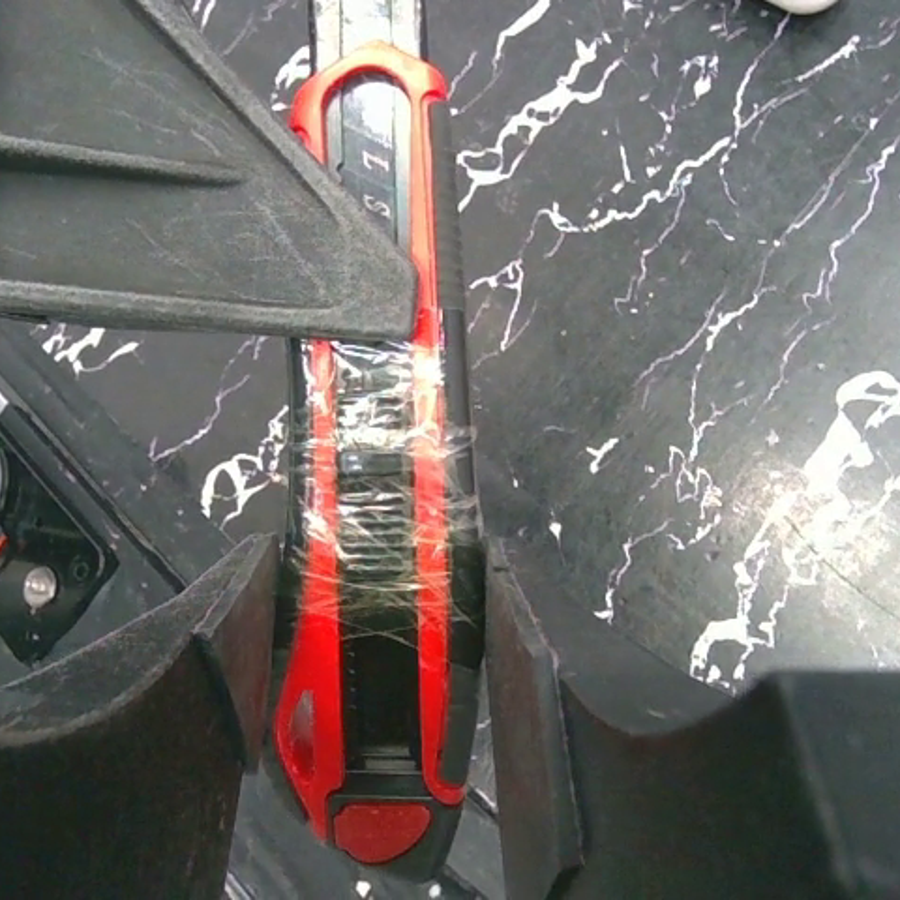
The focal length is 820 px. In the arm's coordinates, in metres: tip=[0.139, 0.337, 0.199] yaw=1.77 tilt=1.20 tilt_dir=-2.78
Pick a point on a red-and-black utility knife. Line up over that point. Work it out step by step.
Red-and-black utility knife: at (379, 623)
Where the gripper would land: (380, 554)
Gap right in the picture ≈ 0.004 m
Gap up in the picture ≈ -0.013 m
Picture right, in the arm's axes = (cos(yaw), sin(yaw)) = (cos(1.77), sin(1.77)) = (-0.198, 0.980)
Picture up, in the arm's axes = (-sin(yaw), cos(yaw)) = (-0.980, -0.198)
Move = gap right × picture right + gap up × picture up = 0.004 × (-0.198, 0.980) + (-0.013) × (-0.980, -0.198) = (0.012, 0.006) m
Goal = tip + move = (0.139, 0.337) + (0.012, 0.006) = (0.151, 0.343) m
Length of the move = √(0.012² + 0.006²) = 0.013 m
Lined up before the move (within 0.02 m)? 0.013 < 0.02, so yes
